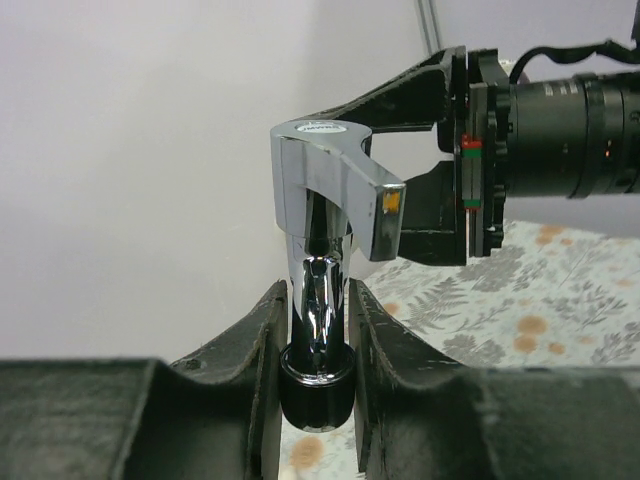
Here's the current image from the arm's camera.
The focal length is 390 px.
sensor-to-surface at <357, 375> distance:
0.110 metres
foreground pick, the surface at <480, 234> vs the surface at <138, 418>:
the surface at <138, 418>
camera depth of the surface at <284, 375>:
0.113 metres
